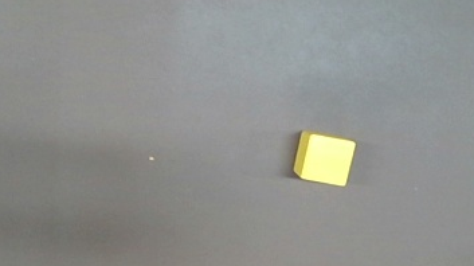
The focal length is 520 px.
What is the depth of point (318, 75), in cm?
58.0
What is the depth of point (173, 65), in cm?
58.1
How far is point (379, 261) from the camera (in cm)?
62.7
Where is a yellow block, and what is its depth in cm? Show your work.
Pixel: (324, 157)
Endpoints: (297, 152), (350, 165)
Size in the image = sqrt((350 - 297)**2 + (165 - 152)**2) = 55 px
Physical size ~ 5.9 cm
Depth = focal length * physical size / size in the image = 520 * 5.9 / 55 = 55.8 cm
